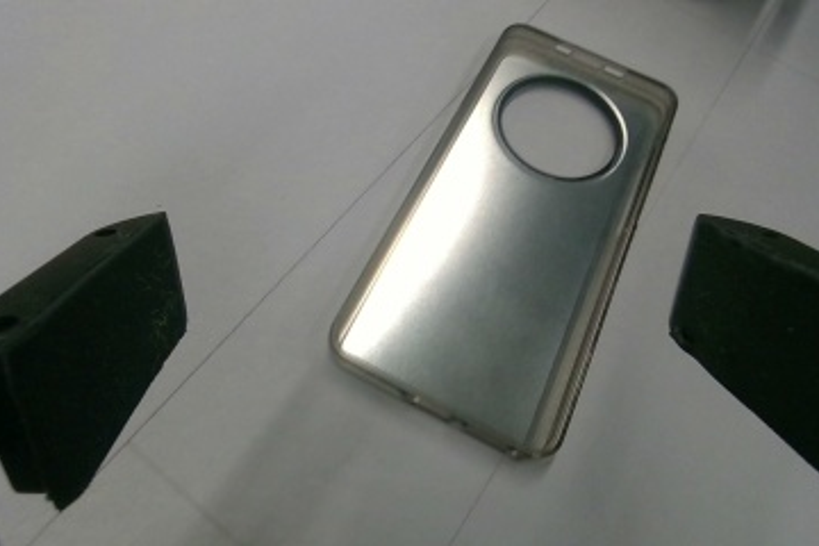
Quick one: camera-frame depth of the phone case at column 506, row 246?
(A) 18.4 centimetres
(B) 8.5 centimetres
A
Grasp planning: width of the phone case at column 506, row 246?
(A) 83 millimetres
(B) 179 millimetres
A
